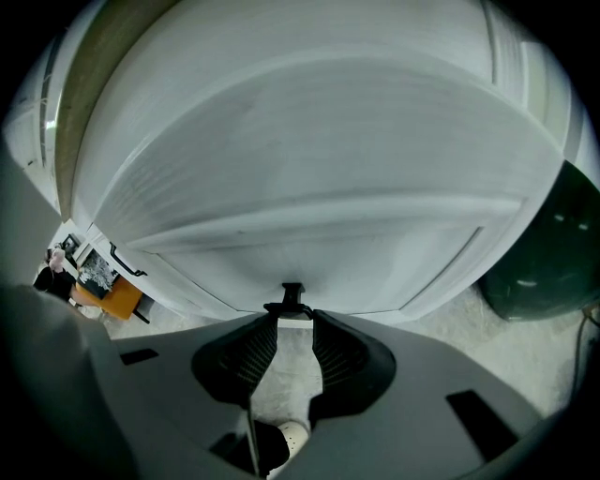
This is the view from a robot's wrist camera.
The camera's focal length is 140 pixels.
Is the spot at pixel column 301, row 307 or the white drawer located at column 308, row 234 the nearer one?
The white drawer located at column 308, row 234

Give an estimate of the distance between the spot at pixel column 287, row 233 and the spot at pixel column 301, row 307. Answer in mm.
55 mm

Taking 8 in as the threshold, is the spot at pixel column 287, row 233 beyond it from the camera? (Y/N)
N

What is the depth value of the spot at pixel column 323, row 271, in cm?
9.9 cm

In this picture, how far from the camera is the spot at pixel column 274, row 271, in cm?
10.3 cm

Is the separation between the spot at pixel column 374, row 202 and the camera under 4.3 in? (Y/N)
Y

